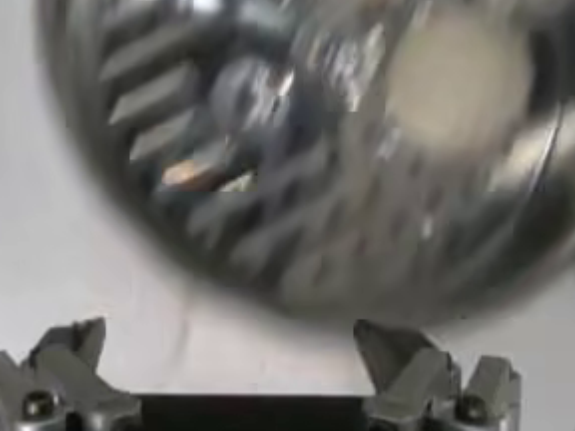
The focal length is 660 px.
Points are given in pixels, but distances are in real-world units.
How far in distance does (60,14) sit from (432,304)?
0.23 m

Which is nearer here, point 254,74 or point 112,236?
point 254,74

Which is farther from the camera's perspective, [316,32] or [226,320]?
[226,320]

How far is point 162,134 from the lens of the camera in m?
0.34

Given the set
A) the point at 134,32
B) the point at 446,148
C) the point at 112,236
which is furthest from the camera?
the point at 112,236

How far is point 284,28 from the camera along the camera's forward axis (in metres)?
0.36

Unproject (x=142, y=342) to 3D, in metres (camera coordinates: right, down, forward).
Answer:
(-0.108, 0.094, 0.482)

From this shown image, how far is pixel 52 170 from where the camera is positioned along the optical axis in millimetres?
471

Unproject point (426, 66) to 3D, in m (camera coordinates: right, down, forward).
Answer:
(0.069, -0.075, 0.338)

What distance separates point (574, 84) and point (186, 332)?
0.992 ft

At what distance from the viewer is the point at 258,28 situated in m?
0.36

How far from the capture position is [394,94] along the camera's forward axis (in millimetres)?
348

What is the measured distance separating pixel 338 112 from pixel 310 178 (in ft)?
0.13

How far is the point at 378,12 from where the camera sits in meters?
0.37

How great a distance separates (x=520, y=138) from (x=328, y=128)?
0.11m

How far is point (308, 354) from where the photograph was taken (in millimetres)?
508

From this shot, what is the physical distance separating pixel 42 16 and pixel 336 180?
177 mm

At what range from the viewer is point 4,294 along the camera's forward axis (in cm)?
46.1

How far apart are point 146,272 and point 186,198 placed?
154mm

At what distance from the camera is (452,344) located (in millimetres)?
527

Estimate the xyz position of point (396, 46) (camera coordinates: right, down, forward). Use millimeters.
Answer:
(58, -92, 362)

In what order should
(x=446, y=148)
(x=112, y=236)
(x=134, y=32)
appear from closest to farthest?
(x=134, y=32) → (x=446, y=148) → (x=112, y=236)

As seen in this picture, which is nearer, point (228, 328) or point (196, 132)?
point (196, 132)
